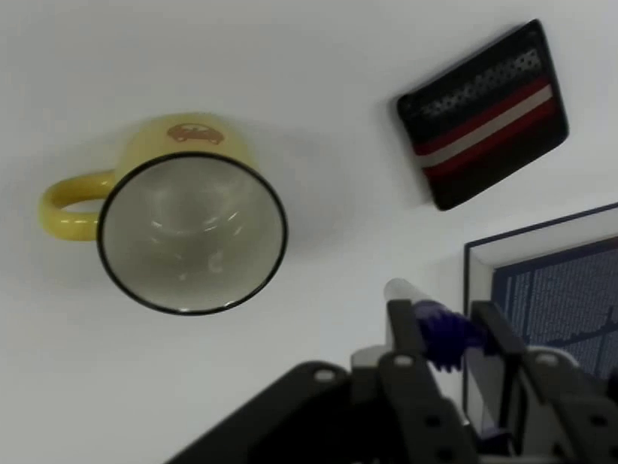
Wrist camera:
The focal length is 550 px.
In the camera image, the striped wallet @ (482, 117) is absent from which side of the yellow mug @ (188, 226): right or left?
left
The arm sets a ruler down so it separates the striped wallet @ (482, 117) from the yellow mug @ (188, 226). Which side of the ruler is the yellow mug @ (188, 226) on in the image, left or right?
left
